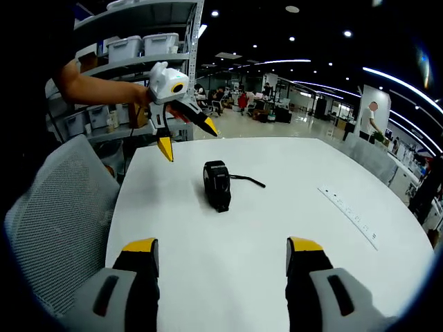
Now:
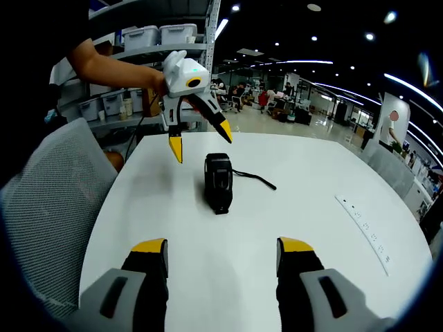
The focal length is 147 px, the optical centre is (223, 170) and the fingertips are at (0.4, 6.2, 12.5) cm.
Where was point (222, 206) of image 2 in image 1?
[223, 205]
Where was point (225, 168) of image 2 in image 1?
[223, 173]
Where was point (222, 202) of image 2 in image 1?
[223, 201]
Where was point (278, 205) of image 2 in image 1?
[269, 200]
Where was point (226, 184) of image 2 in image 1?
[225, 186]
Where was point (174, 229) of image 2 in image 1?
[180, 231]
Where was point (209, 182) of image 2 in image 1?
[210, 186]
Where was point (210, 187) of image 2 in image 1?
[211, 190]
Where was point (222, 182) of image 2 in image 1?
[222, 185]
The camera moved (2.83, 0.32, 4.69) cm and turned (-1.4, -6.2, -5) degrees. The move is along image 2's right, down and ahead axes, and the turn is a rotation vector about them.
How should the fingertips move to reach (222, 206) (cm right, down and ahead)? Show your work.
In image 1: (223, 205)
Lens distortion: small
Corrected for the turn = (223, 205) rotated by (1.4, 6.2, 5) degrees = (236, 202)
Shift in x = 236 - 222 = 14 px
Pixels from centre = 236 - 223 = 13 px
Depth = (focal length * move right - pixels from centre * move ahead) / shift = (147 * 2.83 - 13 * 4.69) / 14 = (416.01 - 60.97) / 14 = 355.04 / 14 = 25.4 cm
Right of the camera = (x - centre x) * depth / focal length = (222 - 223) * 25.4 / 147 = -0.2 cm
Down from the camera = (y - centre y) * depth / focal length = (206 - 170) * 25.4 / 147 = 6.2 cm
Offset = (right, down, depth) - fingertips = (-0.2, 6.2, 25.4) - (0.4, 6.2, 12.5) = (-0.6, 0.0, 12.9) cm
Would closing now pinch that exact spot? no
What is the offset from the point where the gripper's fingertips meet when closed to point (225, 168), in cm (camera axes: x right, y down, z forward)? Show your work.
In image 1: (223, 173)
Lens distortion: small
Corrected for the turn = (223, 173) rotated by (1.4, 6.2, 5) degrees = (239, 170)
Shift in x = 239 - 225 = 14 px
Pixels from centre = 239 - 223 = 16 px
Depth = (focal length * move right - pixels from centre * move ahead) / shift = (147 * 2.83 - 16 * 4.69) / 14 = (416.01 - 75.04) / 14 = 340.97 / 14 = 24.4 cm
Right of the camera = (x - centre x) * depth / focal length = (225 - 223) * 24.4 / 147 = 0.3 cm
Down from the camera = (y - centre y) * depth / focal length = (168 - 170) * 24.4 / 147 = -0.3 cm
Offset = (right, down, depth) - fingertips = (0.3, -0.3, 24.4) - (0.4, 6.2, 12.5) = (-0.1, -6.5, 11.9) cm
Would closing now pinch that exact spot? no
